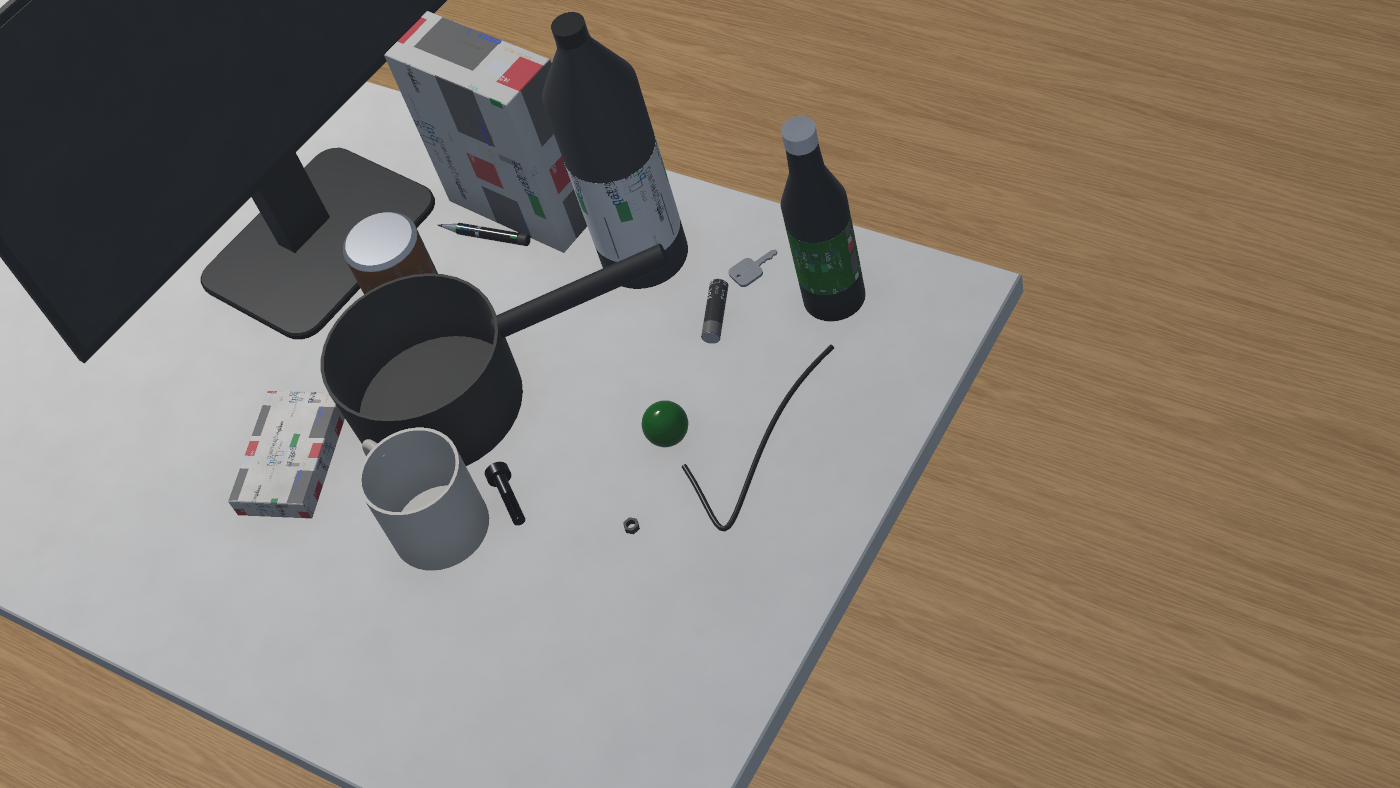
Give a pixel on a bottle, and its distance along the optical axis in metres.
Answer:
(611, 151), 1.675 metres

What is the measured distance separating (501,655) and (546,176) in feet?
1.56

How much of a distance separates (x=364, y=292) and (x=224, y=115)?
21.2 centimetres

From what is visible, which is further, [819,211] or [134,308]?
[134,308]

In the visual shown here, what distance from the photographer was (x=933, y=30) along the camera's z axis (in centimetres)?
285.7

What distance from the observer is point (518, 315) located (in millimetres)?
1710

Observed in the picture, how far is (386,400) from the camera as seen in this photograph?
5.917 feet

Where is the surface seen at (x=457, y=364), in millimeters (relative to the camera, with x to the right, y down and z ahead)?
(-236, -29, 1813)

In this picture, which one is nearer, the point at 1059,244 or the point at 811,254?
the point at 811,254

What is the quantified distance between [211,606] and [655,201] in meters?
0.55

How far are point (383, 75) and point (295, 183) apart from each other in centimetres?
118.9

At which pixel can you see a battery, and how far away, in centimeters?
(714,311), 177.1 centimeters

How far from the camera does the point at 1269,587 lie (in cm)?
220.7

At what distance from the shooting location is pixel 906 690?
2.22m

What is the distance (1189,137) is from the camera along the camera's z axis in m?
2.63

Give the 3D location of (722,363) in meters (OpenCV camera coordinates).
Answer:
(0.021, -0.029, 1.756)

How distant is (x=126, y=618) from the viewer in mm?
1716

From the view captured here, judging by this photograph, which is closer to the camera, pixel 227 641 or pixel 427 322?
pixel 227 641

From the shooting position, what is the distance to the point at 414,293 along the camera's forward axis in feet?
5.85
